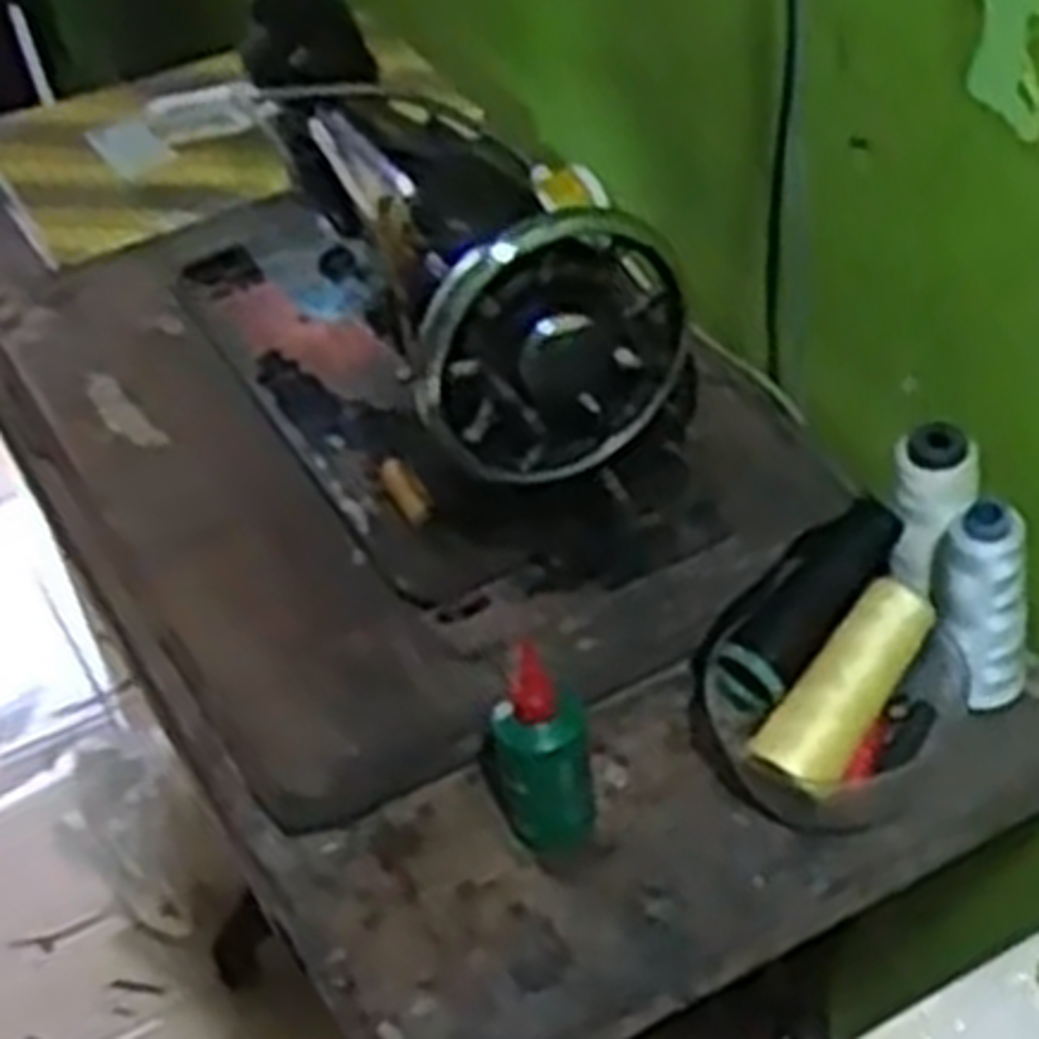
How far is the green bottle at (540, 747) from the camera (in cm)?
88.8
